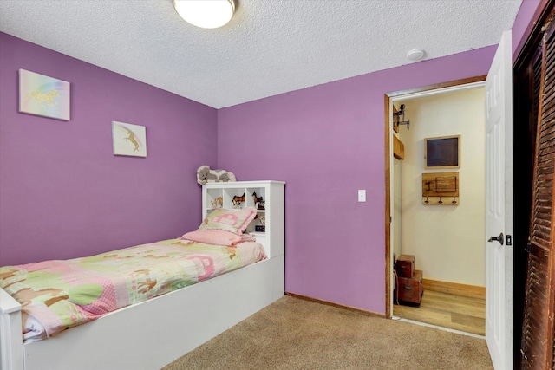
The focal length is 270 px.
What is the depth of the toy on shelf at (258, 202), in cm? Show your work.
Edges: (255, 192), (259, 210)
Real size ≈ 20.9 cm
Size in the image = √((259 − 255)² + (210 − 192)²) = 18 px
Distance = focal length × real size / size in the image = 270 × 20.9 / 18 = 313.5 cm
